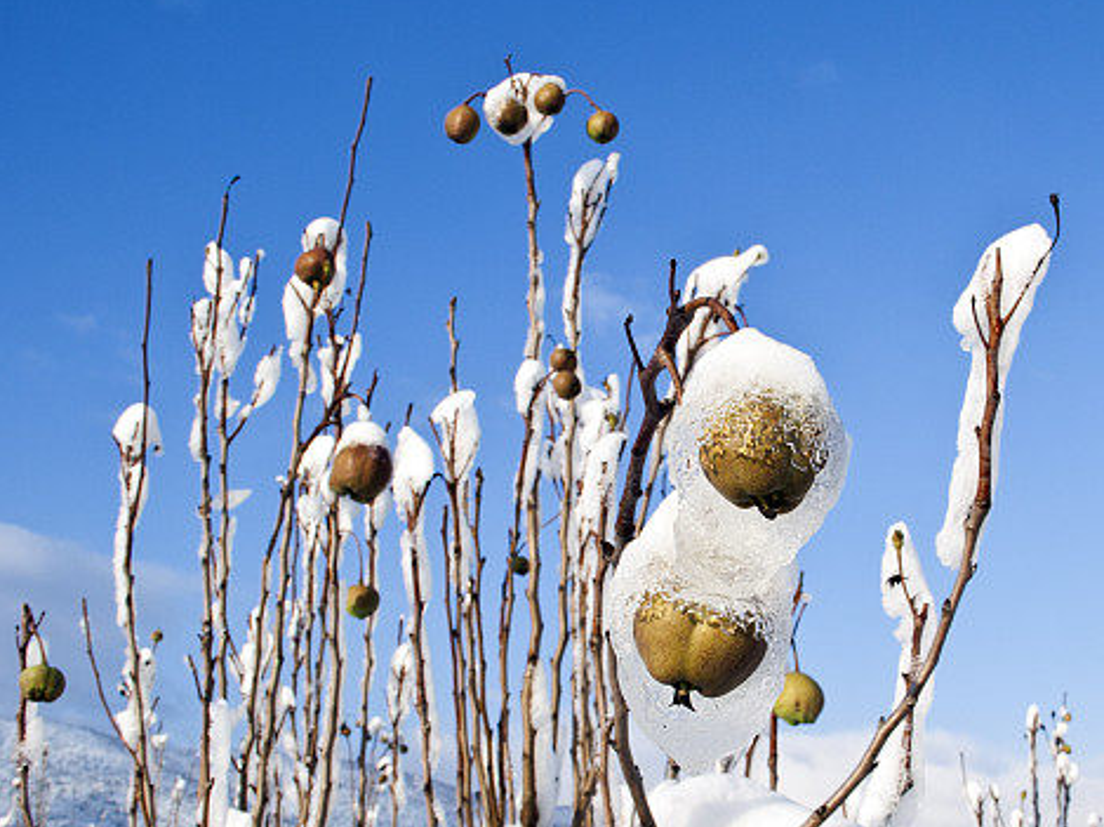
the snow-covered pear @ column 695, row 646 camera range ... 613mm
the point at column 726, row 809 camera range ... 689mm
the point at column 766, row 486 camera range ... 595mm
the point at column 679, row 722 camera range ... 686mm
